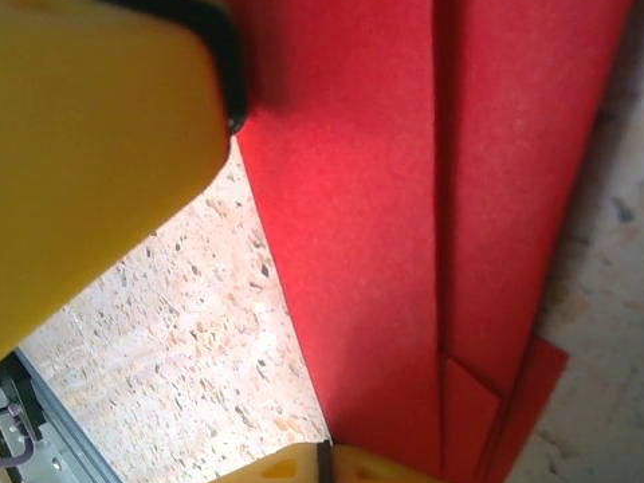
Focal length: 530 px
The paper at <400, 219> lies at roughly 5.9 centimeters from the camera.
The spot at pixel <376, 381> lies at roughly 7.2 centimeters from the camera.
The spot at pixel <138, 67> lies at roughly 4.6 centimeters from the camera.
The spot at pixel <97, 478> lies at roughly 29.6 centimeters from the camera.
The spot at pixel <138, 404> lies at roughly 17.5 centimeters from the camera.
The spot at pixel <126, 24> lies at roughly 4.7 centimeters from the camera.
